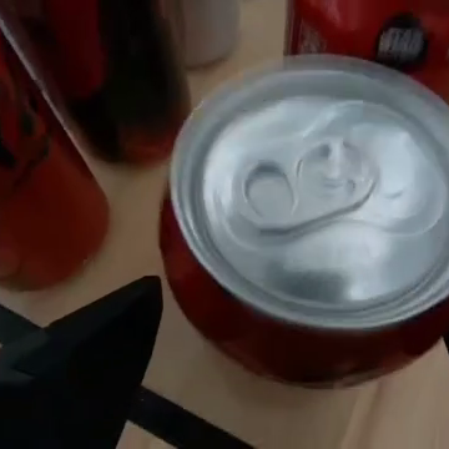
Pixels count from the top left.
left/right distance from the fingertips to the red cola can at [326, 216]
(in cm) 0.2cm to the right
Determine the vertical component, in the gripper camera image, of the red cola can at [326, 216]'s offset from the gripper's pointing line. (in cm) 3.0cm up
